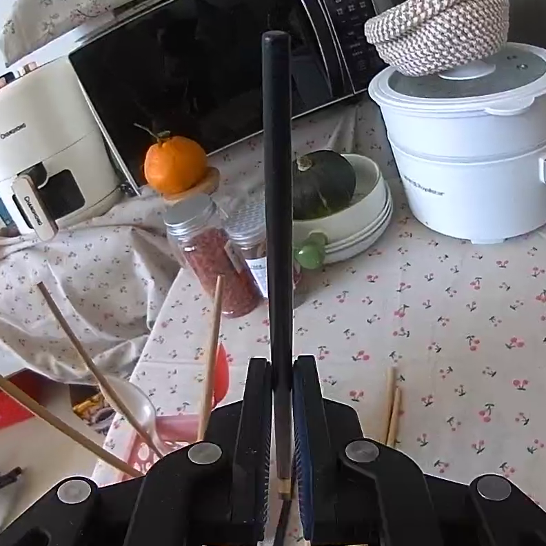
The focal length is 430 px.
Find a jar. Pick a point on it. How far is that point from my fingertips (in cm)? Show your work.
Where the fingertips would meet: at (288, 378), depth ≈ 12.9 cm
Jar: at (195, 223), depth ≈ 42.9 cm
Ahead = object depth − fingertip depth = 42.9 − 12.9 = 30.0 cm
Right of the fingertips ≈ -9.3 cm
Down from the fingertips ≈ -7.6 cm
Straight-line distance = √(ahead² + right² + down²) = √(30.0² + (-9.3)² + (-7.6)²) = 32.3 cm
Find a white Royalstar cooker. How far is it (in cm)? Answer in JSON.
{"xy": [478, 136], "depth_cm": 35.9}
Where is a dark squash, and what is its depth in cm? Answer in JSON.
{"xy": [325, 179], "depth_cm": 49.6}
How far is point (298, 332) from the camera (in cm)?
45.8
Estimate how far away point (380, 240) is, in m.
0.524
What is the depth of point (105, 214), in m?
0.689
